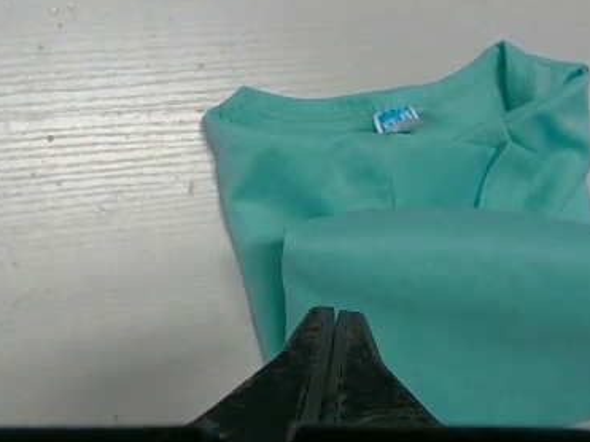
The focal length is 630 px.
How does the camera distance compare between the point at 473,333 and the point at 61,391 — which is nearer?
the point at 473,333

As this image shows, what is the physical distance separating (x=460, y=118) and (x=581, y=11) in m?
0.127

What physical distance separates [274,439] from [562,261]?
214mm

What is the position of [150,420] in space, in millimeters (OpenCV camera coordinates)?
(-72, 101, 319)

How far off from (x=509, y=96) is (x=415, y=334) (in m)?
0.173

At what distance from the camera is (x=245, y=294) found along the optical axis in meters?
0.335

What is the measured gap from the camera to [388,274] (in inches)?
10.79

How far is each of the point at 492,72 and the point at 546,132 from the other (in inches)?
1.97

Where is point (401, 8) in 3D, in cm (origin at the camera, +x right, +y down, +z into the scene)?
(6.3, -12.4, 36.6)

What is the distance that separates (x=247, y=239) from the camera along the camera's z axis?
326 mm

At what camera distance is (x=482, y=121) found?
375 mm

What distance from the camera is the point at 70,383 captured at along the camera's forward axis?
12.17 inches

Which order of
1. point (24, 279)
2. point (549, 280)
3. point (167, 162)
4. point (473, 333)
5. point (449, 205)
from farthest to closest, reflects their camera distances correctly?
point (449, 205) > point (167, 162) > point (24, 279) > point (473, 333) > point (549, 280)

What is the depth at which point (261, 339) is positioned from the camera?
334mm

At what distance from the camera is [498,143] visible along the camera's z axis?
364mm

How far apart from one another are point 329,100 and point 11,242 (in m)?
0.175

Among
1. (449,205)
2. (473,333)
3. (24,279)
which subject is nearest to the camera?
(473,333)

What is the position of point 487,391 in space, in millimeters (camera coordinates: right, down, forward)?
(94, 83, 293)

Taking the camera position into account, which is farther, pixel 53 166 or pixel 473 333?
pixel 53 166

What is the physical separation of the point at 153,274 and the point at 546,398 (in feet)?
0.667

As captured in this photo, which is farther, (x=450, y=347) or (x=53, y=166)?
(x=53, y=166)

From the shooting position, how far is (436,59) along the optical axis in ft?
1.221

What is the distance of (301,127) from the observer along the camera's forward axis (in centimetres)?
33.5
